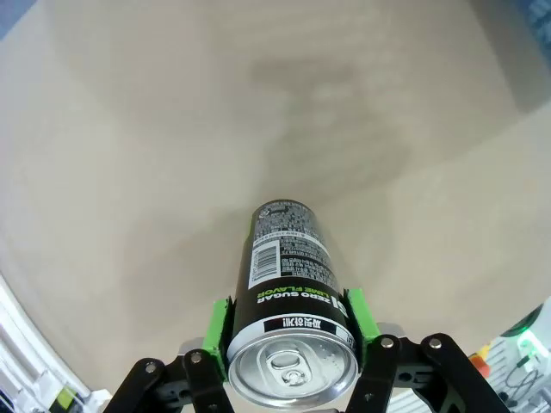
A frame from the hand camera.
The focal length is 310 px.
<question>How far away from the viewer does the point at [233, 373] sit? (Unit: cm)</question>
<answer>Somewhere near 10.6 centimeters.</answer>
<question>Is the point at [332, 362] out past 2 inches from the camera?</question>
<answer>Yes</answer>
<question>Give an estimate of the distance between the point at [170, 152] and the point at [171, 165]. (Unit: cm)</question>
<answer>The distance is about 1.1 centimeters.</answer>
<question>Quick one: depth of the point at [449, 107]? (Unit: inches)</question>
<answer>9.0 inches, roughly.</answer>
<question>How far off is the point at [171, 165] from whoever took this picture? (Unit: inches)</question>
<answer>Roughly 9.6 inches from the viewpoint.</answer>
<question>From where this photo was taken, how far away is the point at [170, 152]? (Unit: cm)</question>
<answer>The point at [170, 152] sits about 24.1 centimeters away.</answer>
